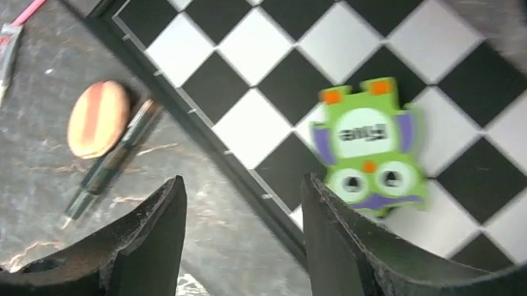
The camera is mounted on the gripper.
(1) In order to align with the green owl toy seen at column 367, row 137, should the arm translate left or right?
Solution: Easy: right.
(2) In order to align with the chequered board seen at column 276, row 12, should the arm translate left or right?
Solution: Easy: right.
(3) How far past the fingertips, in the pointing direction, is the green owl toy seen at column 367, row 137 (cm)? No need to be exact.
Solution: 6 cm more.
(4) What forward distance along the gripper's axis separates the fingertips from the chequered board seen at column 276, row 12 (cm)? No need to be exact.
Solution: Still 14 cm.
